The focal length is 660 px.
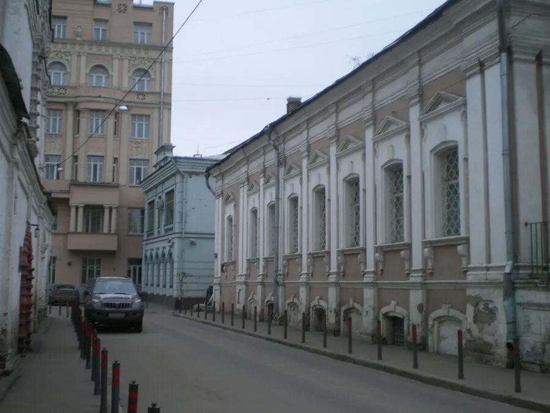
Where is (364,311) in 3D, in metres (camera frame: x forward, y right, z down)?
(18.33, 2.47, 2.90)

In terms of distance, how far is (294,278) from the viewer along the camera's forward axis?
2366 centimetres

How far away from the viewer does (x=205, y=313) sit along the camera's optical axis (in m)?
29.2

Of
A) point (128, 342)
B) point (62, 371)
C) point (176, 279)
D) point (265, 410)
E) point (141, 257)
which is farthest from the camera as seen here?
point (141, 257)

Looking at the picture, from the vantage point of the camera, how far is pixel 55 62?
51.5 meters

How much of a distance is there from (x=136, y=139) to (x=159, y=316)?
23.3 metres

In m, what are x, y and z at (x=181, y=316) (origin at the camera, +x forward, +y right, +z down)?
(31.52, -4.42, 5.21)

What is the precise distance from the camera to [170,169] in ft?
134

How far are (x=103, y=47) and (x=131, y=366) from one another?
43368 mm

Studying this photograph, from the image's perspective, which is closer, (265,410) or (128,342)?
(265,410)

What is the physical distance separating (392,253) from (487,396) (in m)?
7.35

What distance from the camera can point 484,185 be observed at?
13.6m

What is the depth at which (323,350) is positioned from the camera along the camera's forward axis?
16047mm

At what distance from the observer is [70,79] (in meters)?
51.2

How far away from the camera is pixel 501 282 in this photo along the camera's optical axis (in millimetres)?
12836

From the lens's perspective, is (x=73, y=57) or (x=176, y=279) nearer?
(x=176, y=279)

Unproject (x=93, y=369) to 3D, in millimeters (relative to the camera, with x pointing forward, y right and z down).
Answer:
(10773, -2936, 2634)

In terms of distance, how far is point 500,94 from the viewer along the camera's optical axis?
13.2 meters

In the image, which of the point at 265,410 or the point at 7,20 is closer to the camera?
the point at 265,410

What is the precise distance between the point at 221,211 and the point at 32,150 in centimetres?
1816

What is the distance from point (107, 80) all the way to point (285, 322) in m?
37.9

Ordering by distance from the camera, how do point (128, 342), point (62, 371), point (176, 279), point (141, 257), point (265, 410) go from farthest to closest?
point (141, 257) > point (176, 279) > point (128, 342) > point (62, 371) > point (265, 410)

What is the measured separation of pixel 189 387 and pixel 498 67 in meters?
8.55
